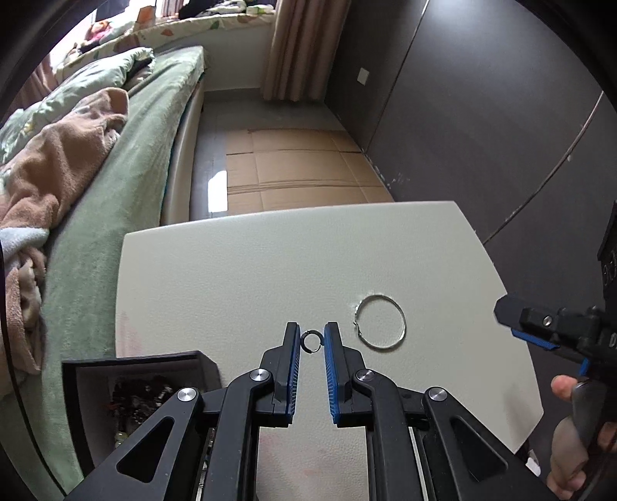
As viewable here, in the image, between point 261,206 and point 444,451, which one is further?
point 261,206

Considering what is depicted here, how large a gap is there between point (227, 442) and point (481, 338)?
26.6 centimetres

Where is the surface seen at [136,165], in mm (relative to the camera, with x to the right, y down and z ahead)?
(-251, -148, 251)

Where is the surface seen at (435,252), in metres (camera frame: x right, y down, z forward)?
(0.146, -0.018, 0.251)

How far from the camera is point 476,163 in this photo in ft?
1.749

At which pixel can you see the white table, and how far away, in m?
(250,269), 0.199 m

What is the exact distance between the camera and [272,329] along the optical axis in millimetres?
178

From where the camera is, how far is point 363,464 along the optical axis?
13.4cm

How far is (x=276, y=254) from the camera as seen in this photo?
21.2 cm

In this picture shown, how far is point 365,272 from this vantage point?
22.0 cm

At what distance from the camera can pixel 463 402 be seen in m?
0.169

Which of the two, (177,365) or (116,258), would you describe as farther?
(116,258)

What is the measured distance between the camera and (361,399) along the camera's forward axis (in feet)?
0.239

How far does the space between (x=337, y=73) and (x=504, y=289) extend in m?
1.539

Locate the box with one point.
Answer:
[92,389]

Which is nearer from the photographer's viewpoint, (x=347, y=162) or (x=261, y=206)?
(x=261, y=206)

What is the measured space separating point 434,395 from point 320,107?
1.703 metres

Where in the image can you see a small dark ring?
[312, 341]

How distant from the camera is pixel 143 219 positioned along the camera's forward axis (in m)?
0.255

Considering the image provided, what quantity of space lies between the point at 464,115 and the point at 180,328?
85.9cm

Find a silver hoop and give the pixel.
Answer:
(380,321)
